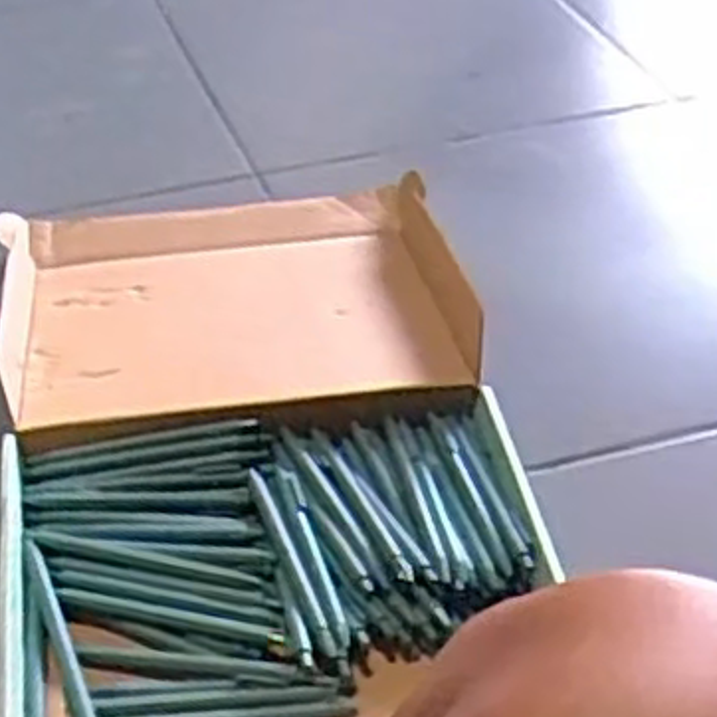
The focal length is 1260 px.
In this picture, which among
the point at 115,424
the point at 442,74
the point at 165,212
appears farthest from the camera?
the point at 442,74

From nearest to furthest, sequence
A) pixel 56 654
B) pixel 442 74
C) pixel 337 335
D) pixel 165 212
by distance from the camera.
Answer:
pixel 56 654 → pixel 337 335 → pixel 165 212 → pixel 442 74

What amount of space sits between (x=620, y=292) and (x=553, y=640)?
0.83 metres

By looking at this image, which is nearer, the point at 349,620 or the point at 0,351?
the point at 349,620

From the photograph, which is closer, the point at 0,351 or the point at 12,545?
the point at 12,545

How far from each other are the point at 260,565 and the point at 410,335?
20.9cm

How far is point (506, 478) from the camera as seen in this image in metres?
0.75

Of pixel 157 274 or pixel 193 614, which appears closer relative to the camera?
pixel 193 614

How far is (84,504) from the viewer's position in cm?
73.6

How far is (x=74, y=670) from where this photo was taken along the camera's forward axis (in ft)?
2.17

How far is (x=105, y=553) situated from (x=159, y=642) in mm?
67

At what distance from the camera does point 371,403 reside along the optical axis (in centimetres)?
78.5

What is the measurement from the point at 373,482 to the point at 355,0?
2.367 feet

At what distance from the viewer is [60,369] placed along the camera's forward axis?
2.723ft

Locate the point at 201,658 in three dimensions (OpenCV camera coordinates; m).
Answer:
(-0.085, 0.163, 0.668)

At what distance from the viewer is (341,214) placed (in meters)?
1.00

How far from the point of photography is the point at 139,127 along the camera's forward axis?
123.3 centimetres

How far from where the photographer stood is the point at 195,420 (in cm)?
77.9

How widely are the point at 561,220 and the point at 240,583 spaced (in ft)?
1.50

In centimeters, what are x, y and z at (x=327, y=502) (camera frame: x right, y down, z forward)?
(-1.8, 8.5, 74.2)

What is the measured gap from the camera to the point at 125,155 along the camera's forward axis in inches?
48.06

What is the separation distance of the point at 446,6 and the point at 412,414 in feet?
2.24

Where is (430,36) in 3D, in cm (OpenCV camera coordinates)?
(7.0, -32.1, 132.0)
